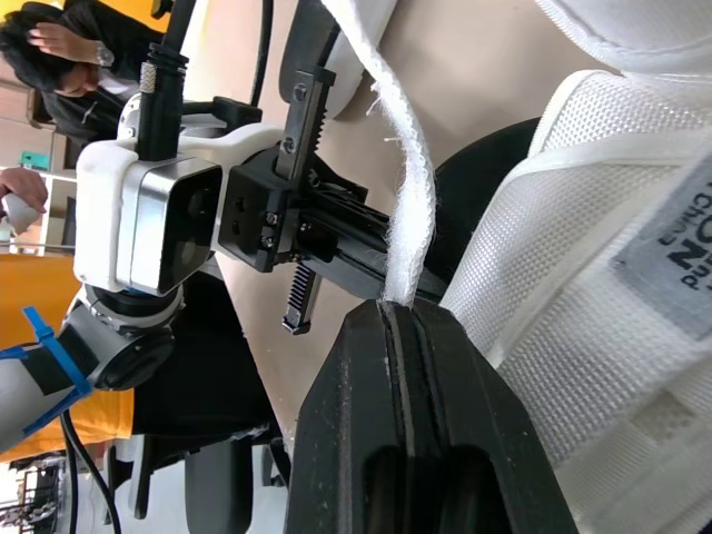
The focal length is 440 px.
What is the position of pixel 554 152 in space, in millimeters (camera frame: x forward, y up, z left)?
(118, 32, -54)

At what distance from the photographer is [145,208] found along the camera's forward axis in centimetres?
13.2

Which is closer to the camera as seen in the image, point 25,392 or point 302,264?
point 302,264

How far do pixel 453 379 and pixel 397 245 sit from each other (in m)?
0.033

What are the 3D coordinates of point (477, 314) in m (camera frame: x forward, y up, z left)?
(0.113, -0.012, -0.031)

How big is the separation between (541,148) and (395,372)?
0.094 meters

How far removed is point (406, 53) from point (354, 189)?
0.090 m

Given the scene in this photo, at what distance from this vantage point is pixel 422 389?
0.208 ft

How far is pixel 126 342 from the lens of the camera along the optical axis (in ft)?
0.968

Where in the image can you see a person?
[66, 43]

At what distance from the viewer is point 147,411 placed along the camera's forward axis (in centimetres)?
68.6

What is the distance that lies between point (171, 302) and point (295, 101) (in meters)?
0.200

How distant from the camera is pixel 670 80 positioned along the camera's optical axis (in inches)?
4.20

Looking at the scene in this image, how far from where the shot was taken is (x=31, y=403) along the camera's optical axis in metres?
0.273

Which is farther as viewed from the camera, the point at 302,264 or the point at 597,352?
the point at 302,264

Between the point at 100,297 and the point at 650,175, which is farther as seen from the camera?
the point at 100,297

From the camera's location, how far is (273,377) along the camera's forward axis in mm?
304

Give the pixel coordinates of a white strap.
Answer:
(406, 221)

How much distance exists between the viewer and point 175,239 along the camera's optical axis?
5.66 inches
